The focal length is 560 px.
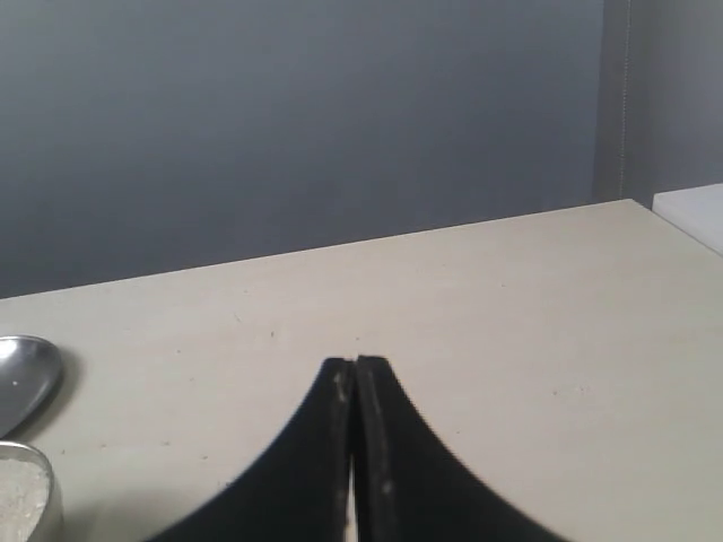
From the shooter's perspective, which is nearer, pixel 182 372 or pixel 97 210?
pixel 182 372

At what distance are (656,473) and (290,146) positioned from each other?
0.659 metres

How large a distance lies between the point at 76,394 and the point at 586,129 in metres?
0.801

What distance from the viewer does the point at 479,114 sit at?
867 millimetres

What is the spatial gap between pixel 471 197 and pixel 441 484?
0.877 meters

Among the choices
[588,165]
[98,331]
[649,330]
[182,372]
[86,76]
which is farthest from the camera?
[588,165]

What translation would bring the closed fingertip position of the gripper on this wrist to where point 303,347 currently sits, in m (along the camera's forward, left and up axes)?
(0.384, 0.051, -0.058)

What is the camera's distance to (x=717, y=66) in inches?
31.09

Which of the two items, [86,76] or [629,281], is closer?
[629,281]

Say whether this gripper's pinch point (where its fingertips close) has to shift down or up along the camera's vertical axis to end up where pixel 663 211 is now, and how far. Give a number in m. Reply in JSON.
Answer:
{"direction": "up", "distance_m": 0.073}

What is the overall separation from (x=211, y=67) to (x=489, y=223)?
1.479 feet

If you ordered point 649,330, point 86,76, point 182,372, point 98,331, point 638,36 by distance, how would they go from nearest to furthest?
point 649,330 → point 182,372 → point 98,331 → point 86,76 → point 638,36

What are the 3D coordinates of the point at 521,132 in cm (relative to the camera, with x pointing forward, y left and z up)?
(88.7, -25.6, 18.3)

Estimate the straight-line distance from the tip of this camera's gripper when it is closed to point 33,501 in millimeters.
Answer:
284

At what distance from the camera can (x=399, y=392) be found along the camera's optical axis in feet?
0.327

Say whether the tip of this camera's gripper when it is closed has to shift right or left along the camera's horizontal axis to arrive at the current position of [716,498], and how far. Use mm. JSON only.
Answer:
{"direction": "right", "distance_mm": 202}

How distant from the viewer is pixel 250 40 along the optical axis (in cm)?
79.1

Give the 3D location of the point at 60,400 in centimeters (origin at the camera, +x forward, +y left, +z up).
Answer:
(48.7, 25.9, -13.2)

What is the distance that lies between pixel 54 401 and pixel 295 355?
21.0cm

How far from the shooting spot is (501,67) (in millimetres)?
842

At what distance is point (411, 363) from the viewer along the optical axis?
0.462m

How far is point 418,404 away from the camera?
417 millimetres

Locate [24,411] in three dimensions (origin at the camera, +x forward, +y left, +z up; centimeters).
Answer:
(46.3, 27.6, -13.5)

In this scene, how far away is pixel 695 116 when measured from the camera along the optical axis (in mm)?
840

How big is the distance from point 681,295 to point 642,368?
11.6 cm

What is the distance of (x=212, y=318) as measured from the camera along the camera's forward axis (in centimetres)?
57.2

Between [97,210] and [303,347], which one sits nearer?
[303,347]
